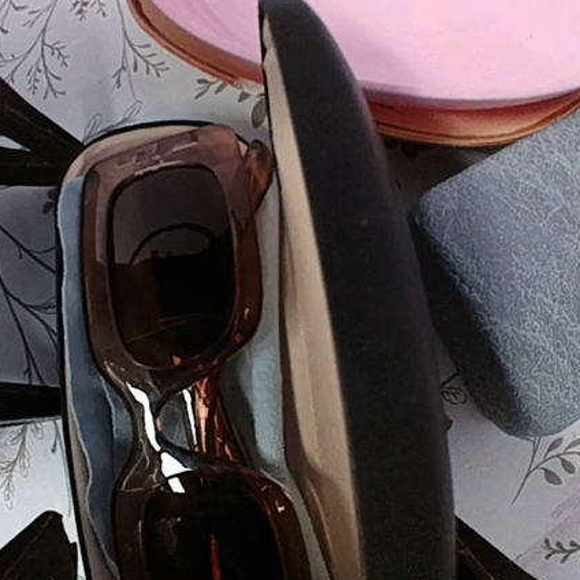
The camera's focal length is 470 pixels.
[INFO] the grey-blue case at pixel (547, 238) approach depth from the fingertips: 28 mm
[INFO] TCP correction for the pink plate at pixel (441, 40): Right: 67 mm, then up: 110 mm
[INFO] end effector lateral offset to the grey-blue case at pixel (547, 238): Right: 73 mm
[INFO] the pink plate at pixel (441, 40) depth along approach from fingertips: 90 mm
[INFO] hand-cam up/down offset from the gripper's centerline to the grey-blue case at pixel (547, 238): Up: 60 mm
